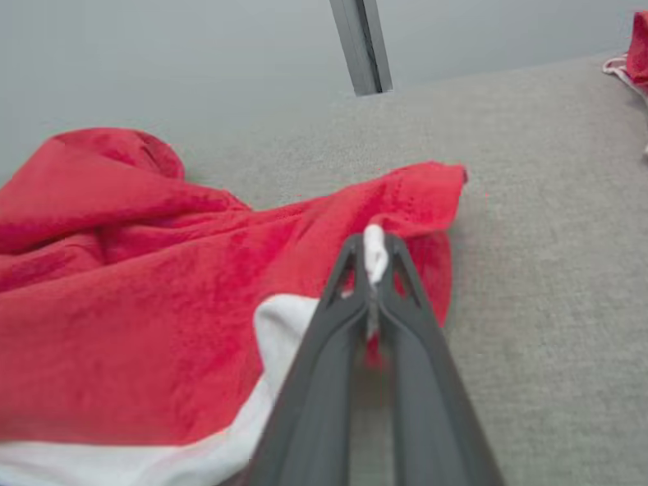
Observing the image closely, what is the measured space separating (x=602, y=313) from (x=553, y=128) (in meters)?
0.134

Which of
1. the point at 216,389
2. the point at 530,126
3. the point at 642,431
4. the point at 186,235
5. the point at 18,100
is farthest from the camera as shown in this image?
the point at 18,100

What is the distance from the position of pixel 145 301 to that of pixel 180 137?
10.75 inches

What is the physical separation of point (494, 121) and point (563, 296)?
147 millimetres

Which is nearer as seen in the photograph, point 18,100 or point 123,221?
point 123,221

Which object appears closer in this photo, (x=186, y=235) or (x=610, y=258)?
(x=610, y=258)

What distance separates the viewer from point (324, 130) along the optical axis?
0.309 m

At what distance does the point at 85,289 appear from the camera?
147 mm

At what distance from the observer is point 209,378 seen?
0.141m

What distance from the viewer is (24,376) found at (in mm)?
138

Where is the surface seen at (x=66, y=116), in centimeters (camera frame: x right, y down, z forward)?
(-47.5, -23.6, 79.6)

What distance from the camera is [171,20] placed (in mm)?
629

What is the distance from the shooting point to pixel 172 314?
5.84 inches

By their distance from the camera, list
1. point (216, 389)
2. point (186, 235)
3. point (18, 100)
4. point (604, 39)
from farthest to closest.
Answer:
point (18, 100)
point (604, 39)
point (186, 235)
point (216, 389)

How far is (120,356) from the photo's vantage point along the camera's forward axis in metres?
0.142

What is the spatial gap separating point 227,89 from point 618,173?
2.092 ft

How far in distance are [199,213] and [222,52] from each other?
1.740 ft

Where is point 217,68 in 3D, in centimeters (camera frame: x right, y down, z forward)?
(-17.3, -28.6, 67.0)

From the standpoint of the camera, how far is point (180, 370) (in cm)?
14.2

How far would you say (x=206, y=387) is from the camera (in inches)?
5.50

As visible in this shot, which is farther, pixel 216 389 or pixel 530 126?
pixel 530 126

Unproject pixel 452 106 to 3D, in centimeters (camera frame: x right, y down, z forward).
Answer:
(9.5, -10.2, 28.4)

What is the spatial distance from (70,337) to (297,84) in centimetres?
59.6
